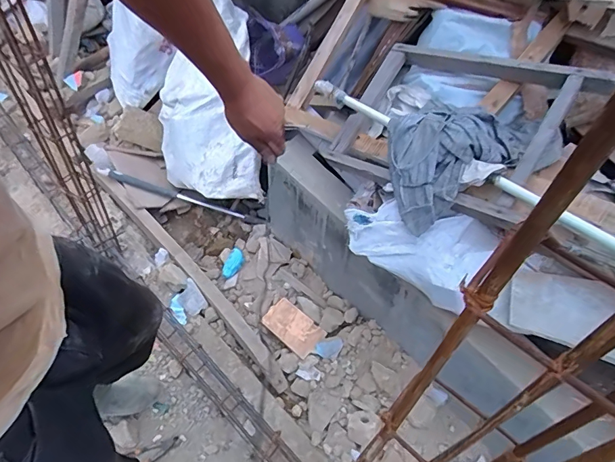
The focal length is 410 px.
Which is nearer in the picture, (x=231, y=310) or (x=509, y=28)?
(x=509, y=28)

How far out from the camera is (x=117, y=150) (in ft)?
5.726

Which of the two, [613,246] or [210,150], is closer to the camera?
[613,246]

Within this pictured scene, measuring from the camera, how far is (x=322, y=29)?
4.570 ft

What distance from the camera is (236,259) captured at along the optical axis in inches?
61.10

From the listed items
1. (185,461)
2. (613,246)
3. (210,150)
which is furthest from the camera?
(210,150)

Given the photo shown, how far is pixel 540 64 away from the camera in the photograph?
93.1cm

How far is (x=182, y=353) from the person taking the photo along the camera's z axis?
4.149ft

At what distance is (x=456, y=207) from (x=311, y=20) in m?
0.906

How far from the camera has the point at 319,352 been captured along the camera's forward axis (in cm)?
132.2

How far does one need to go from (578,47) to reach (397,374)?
1033 millimetres

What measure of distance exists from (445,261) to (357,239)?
20.4 centimetres

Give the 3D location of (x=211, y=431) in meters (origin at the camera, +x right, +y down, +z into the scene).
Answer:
(-0.274, 0.573, 1.178)

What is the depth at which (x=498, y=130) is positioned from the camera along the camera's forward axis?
2.948 feet

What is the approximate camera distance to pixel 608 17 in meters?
1.007

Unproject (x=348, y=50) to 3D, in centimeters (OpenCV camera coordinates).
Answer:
(13.5, -60.0, 137.3)

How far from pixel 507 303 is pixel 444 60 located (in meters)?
0.641

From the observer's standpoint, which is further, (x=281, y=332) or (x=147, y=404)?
(x=281, y=332)

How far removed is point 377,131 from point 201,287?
0.779 m

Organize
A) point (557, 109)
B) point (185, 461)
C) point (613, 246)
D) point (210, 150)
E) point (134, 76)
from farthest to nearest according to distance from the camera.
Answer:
1. point (134, 76)
2. point (210, 150)
3. point (185, 461)
4. point (557, 109)
5. point (613, 246)

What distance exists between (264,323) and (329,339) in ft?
0.740

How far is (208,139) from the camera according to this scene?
4.927 feet

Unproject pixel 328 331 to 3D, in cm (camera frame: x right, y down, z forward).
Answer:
(6.9, 32.9, 134.9)
